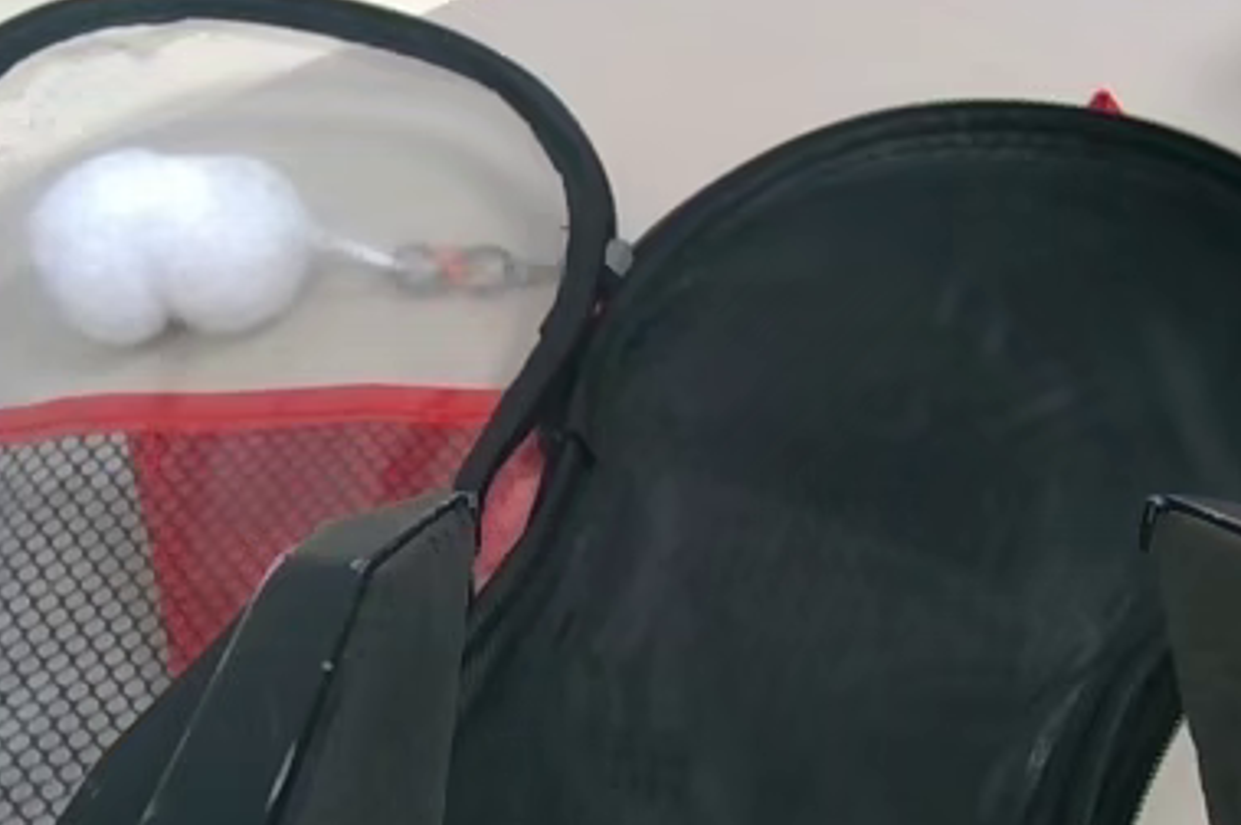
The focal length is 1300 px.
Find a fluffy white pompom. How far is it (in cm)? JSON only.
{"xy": [145, 240], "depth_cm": 30.8}
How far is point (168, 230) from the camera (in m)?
0.309
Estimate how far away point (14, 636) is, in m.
0.249
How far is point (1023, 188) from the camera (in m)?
0.335
